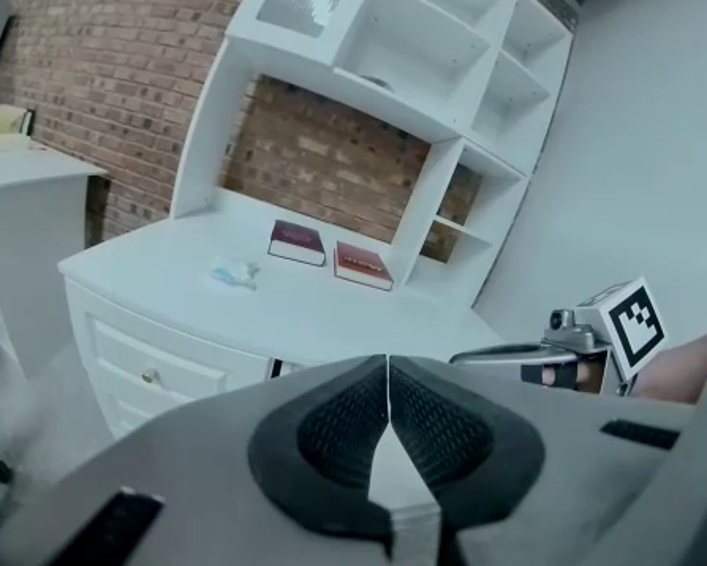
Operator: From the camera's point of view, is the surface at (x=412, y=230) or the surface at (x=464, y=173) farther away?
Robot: the surface at (x=464, y=173)
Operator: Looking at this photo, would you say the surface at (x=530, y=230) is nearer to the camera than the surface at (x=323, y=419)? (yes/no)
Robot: no
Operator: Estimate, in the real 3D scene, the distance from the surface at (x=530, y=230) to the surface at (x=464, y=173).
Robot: 429 mm
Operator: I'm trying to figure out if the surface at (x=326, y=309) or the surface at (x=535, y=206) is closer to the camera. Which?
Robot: the surface at (x=326, y=309)
